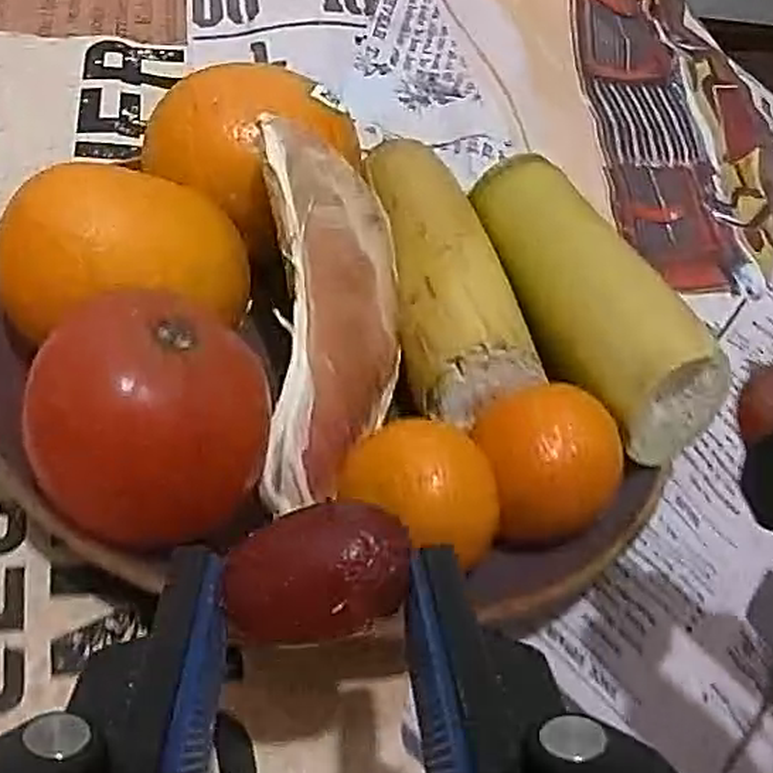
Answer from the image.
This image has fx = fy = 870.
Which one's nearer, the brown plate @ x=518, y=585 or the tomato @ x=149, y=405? The tomato.
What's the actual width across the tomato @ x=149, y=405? Approximately 0.046 m.
